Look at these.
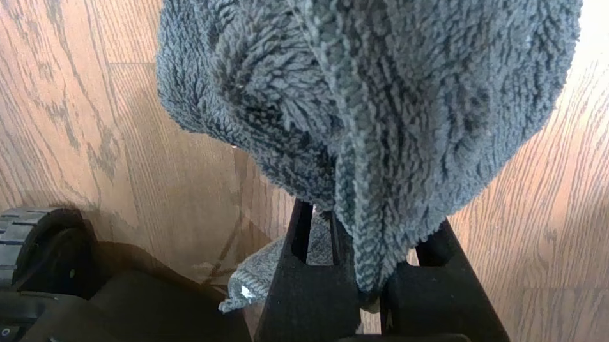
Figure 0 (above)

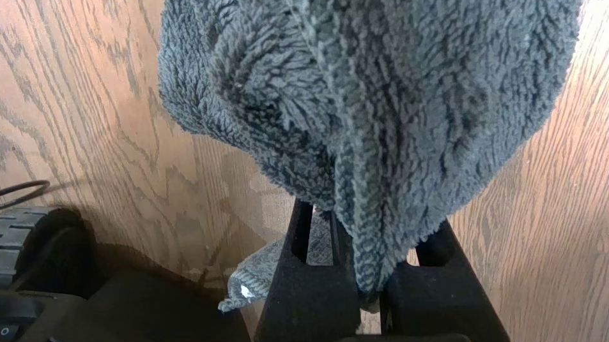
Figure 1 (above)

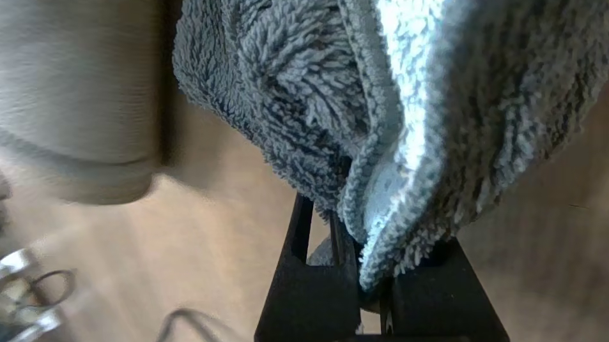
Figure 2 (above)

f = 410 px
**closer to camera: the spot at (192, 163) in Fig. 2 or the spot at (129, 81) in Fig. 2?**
spot at (129, 81) in Fig. 2

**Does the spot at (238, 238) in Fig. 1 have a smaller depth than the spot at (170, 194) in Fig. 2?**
No.

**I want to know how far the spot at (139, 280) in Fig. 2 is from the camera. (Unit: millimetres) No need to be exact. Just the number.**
448

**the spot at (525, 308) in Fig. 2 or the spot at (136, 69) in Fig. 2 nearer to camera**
spot at (525, 308) in Fig. 2

